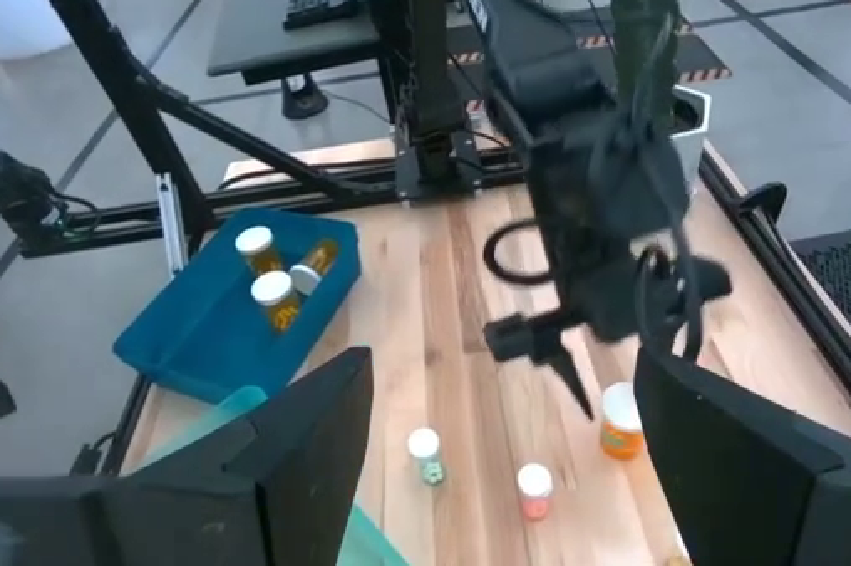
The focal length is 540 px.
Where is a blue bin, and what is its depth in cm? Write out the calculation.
Position in the image: (201, 344)
Edge pixels: (175, 389), (333, 220)
Apparent size = √((333 − 175)² + (389 − 220)²) = 231 px
Physical size ≈ 26.7 cm
Depth = focal length × physical size ÷ apparent size = 540 × 26.7 ÷ 231 = 62.4 cm
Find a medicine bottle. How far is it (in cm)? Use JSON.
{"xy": [272, 285], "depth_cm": 62.3}
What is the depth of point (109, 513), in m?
0.041
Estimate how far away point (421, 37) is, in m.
0.611
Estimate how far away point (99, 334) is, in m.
1.903
